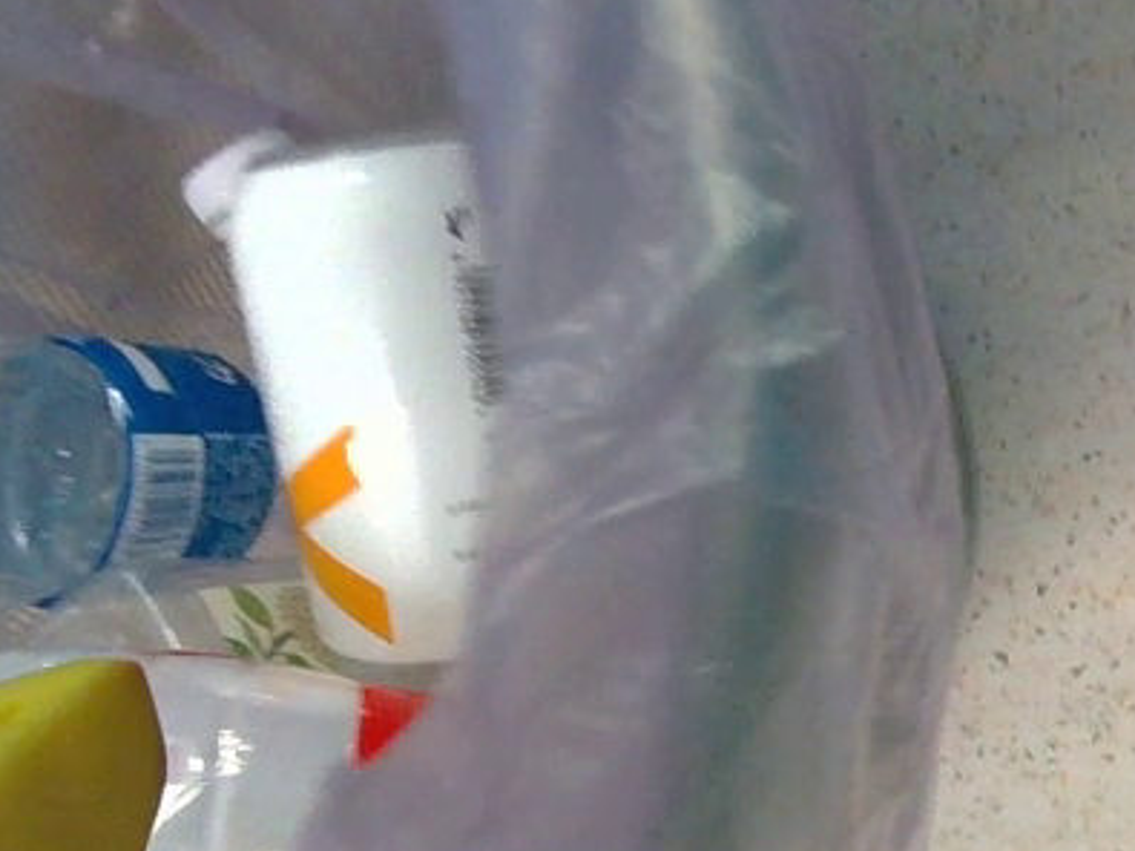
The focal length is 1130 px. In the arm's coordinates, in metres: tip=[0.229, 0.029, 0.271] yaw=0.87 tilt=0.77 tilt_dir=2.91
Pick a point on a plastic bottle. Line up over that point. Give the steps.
Plastic bottle: at (110, 464)
Going straight down, the gripper lands at: (1019, 587)
Error right in the image ≈ -0.177 m
Error up in the image ≈ 0.031 m
Image right, in the arm's axes = (cos(yaw), sin(yaw)) = (cos(0.87), sin(0.87)) = (0.645, 0.764)
Image up, in the arm's axes = (-sin(yaw), cos(yaw)) = (-0.764, 0.645)
Move = error right * image right + error up * image up = -0.177 * (0.645, 0.764) + 0.031 * (-0.764, 0.645) = (-0.138, -0.115) m
New position = tip + move = (0.229, 0.029) + (-0.138, -0.115) = (0.091, -0.086) m
Distance to move = sqrt((-0.138)^2 + (-0.115)^2) = 0.180 m
Already lined up (within 0.02 m)? 0.180 >= 0.02, so no
